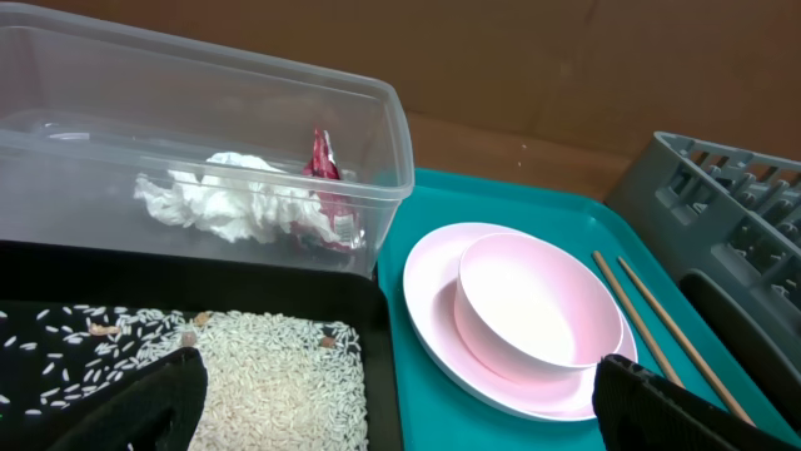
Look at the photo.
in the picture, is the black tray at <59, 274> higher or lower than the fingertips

Higher.

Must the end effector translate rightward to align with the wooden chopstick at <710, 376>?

yep

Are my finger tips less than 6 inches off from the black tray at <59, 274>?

nope

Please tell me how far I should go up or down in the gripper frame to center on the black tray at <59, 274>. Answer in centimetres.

Down: 5.6 centimetres.

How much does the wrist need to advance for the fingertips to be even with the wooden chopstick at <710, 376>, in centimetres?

About 17.2 centimetres.

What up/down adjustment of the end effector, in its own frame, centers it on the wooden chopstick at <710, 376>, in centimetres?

Down: 18.2 centimetres.

